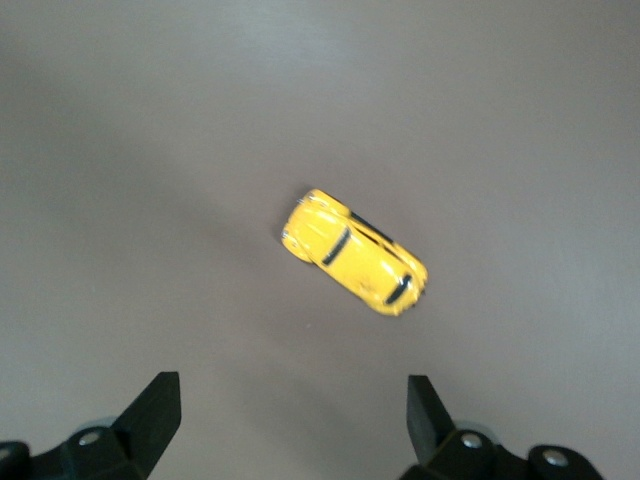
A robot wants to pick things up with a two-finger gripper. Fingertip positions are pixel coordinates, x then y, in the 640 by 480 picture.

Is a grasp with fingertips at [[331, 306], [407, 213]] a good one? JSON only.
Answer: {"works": true}

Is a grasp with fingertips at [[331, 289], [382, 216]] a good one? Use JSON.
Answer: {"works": true}

